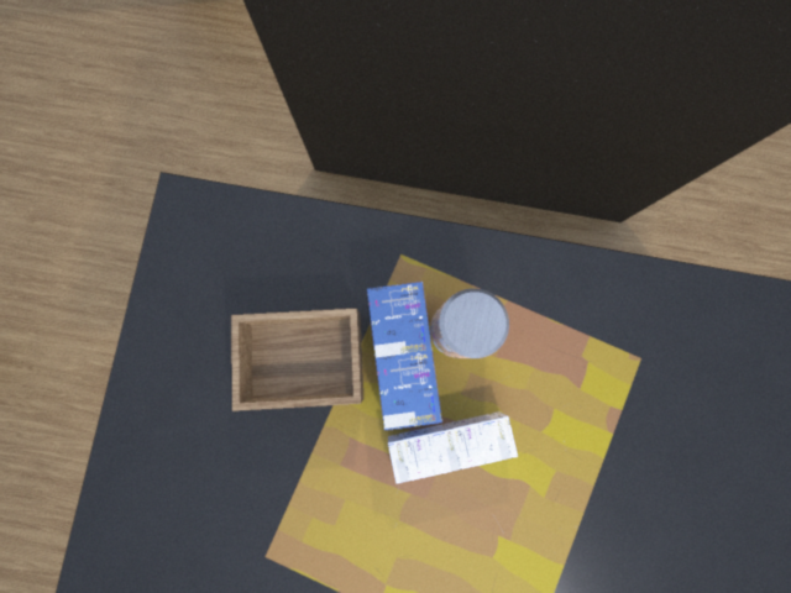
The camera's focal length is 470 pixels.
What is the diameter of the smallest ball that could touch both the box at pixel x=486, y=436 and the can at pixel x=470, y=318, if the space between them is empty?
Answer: 7.0 centimetres
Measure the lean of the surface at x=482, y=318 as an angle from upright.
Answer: 90 degrees
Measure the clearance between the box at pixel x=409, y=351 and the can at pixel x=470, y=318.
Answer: 0.7 centimetres
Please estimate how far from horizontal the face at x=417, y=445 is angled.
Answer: 0 degrees
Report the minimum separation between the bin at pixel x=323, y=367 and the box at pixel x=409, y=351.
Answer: 1.5 centimetres
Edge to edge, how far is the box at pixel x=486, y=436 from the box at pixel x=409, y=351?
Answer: 1.4 centimetres
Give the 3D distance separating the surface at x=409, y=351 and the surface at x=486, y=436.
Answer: 12.7 centimetres
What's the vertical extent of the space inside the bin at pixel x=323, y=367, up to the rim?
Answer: 4.8 centimetres
